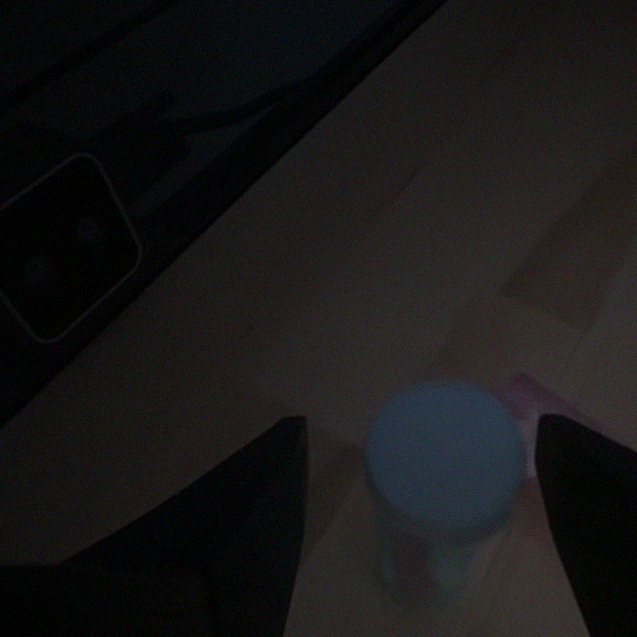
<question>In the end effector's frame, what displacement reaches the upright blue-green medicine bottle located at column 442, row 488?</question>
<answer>I'd say 0 mm to the right, 0 mm down and 15 mm back.</answer>
